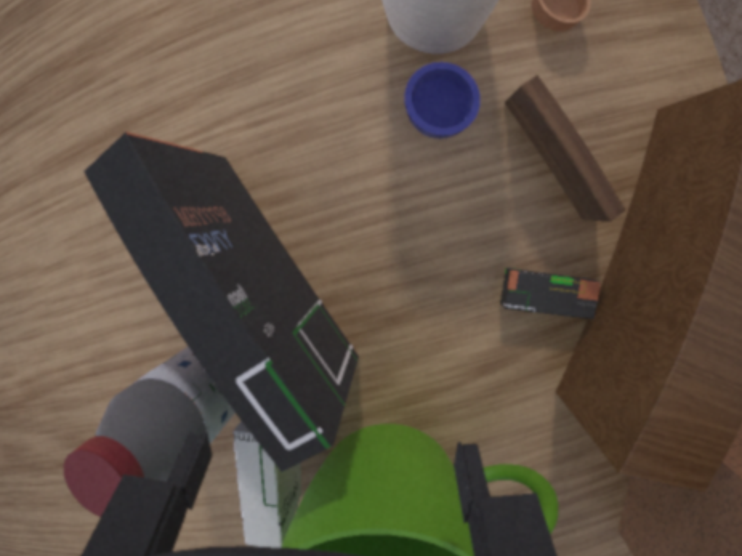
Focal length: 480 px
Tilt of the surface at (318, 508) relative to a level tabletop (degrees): 89°
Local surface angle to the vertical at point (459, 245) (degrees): 90°
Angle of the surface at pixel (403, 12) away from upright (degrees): 2°
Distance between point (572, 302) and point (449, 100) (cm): 13 centimetres
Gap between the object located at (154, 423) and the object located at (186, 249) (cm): 3 centimetres
